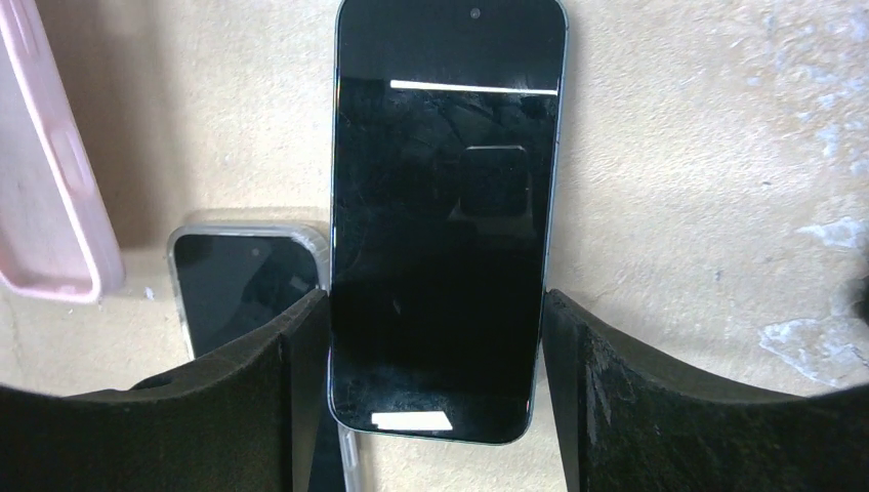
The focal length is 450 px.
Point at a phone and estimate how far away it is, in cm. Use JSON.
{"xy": [451, 67], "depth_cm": 13.4}
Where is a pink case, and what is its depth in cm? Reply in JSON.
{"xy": [61, 265], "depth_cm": 20.0}
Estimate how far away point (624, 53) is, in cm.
13.7
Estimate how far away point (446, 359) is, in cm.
15.0
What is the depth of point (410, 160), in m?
0.14
